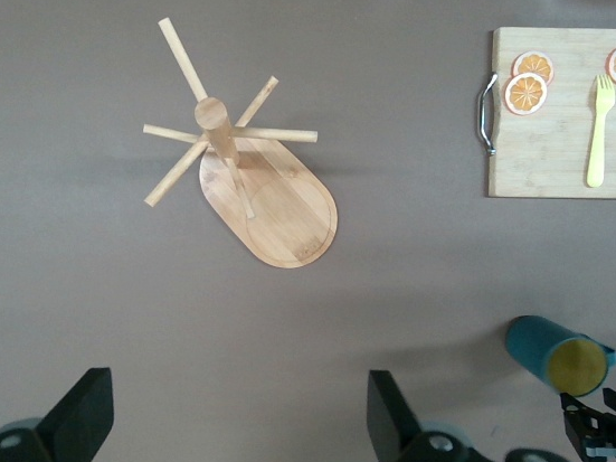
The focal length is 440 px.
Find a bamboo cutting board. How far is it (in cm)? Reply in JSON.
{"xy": [540, 160], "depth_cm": 61.3}
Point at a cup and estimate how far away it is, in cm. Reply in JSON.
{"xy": [568, 360], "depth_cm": 55.6}
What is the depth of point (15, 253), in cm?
60.8
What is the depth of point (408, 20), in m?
0.613
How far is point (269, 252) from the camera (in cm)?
61.3
